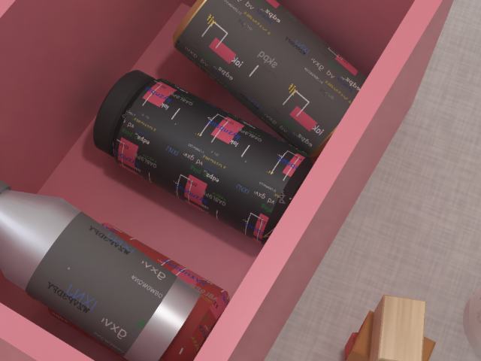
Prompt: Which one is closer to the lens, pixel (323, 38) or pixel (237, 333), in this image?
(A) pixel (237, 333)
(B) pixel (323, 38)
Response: A

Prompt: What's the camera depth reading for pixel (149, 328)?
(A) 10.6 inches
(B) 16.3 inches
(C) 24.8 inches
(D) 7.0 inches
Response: B

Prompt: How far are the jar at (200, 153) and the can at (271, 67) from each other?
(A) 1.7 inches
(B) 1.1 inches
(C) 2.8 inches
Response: C

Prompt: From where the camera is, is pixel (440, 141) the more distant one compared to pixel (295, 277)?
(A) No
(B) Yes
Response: B

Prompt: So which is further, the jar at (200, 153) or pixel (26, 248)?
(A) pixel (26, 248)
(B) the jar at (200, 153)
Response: B

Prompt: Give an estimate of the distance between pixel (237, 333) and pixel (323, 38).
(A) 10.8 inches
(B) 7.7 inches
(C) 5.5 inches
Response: A

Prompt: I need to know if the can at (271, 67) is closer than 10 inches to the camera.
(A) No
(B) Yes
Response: A

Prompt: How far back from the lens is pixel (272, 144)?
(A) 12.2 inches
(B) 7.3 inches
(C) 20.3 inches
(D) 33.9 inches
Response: C

